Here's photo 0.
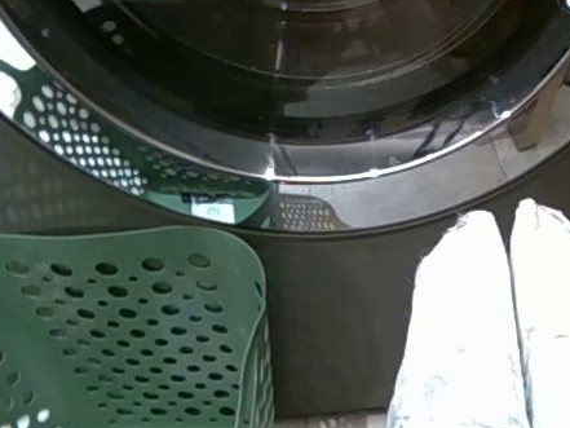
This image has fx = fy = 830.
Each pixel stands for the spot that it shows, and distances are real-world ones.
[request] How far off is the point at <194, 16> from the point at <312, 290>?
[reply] Looks like 10.6in.
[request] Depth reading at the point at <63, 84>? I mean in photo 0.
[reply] About 23.5in.
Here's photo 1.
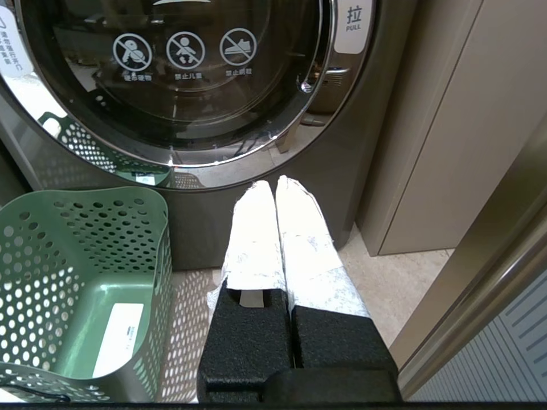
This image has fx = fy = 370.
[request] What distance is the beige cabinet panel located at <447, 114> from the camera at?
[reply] The camera is 24.0in from the beige cabinet panel located at <447, 114>.
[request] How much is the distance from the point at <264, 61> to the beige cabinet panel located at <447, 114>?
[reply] Just about 12.1in.
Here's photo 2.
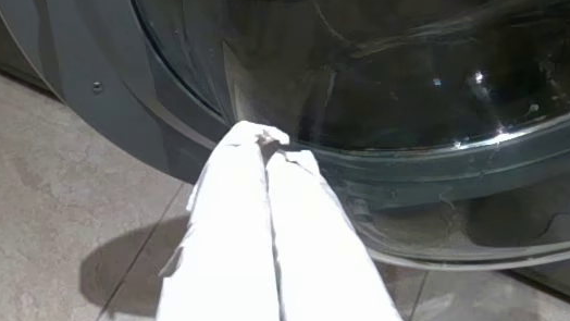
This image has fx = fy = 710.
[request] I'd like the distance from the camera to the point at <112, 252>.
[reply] Estimated at 32.6in.
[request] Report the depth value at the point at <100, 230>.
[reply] Somewhere near 33.2in.
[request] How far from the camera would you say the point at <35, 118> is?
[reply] I'd say 36.5in.
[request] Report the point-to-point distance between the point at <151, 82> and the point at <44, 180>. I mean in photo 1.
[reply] About 11.4in apart.
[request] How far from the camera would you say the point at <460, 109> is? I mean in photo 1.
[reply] Approximately 23.8in.
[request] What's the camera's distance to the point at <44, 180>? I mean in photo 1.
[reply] Somewhere near 24.7in.
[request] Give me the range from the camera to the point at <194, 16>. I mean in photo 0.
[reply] Its depth is about 22.3in.
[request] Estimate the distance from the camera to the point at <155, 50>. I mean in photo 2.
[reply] The camera is 15.1in from the point at <155, 50>.
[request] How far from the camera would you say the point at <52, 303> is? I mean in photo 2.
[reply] It's 30.6in away.
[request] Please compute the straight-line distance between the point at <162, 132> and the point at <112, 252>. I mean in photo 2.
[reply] About 17.1in.
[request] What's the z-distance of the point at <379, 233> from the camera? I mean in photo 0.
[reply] Depth: 26.7in.
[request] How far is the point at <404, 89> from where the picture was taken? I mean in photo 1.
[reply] That's 25.0in.
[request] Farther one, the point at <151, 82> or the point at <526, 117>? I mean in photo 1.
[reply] The point at <526, 117> is more distant.
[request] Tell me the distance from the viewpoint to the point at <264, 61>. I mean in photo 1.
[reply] Somewhere near 20.6in.
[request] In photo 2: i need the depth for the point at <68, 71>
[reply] It's about 15.6in away.
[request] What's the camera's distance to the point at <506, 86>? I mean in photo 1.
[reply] The camera is 22.9in from the point at <506, 86>.
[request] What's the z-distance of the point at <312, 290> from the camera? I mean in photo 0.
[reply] Estimated at 29.0in.
